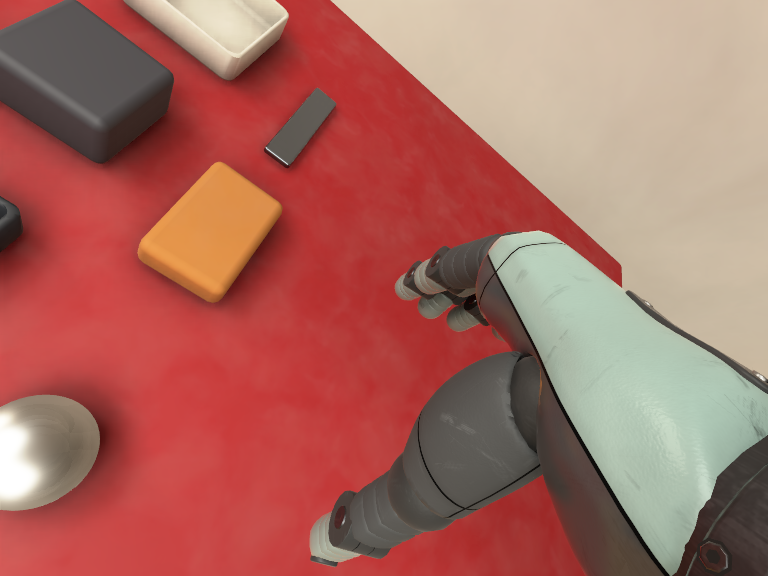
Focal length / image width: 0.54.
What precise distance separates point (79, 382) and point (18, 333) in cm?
4.7

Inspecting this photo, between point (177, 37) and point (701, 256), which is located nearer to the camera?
point (177, 37)

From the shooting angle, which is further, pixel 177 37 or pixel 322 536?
pixel 177 37

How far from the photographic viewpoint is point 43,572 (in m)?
0.238

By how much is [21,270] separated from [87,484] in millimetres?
147

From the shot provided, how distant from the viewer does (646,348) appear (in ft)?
0.257

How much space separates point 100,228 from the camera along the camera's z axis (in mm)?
321

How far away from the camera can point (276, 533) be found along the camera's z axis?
1.012ft

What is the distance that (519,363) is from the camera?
0.328 feet

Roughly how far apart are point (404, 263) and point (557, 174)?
53.5 centimetres

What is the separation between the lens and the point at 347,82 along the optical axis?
0.546m

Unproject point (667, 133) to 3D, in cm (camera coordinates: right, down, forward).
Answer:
(48.7, -26.5, 73.4)

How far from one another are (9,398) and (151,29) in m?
0.353

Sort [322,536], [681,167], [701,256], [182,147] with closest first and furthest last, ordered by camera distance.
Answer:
1. [322,536]
2. [182,147]
3. [681,167]
4. [701,256]

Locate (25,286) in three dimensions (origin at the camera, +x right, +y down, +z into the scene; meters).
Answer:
(-0.237, -0.001, 0.283)

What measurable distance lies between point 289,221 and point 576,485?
0.379m

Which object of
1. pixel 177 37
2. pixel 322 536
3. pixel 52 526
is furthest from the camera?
pixel 177 37

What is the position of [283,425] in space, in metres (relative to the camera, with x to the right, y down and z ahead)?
(-0.080, 0.109, 0.340)

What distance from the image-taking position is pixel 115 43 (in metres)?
0.330

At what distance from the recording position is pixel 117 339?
0.984ft

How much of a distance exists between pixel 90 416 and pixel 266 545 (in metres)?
0.148

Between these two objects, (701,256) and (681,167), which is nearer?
(681,167)

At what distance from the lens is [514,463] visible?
0.094 meters
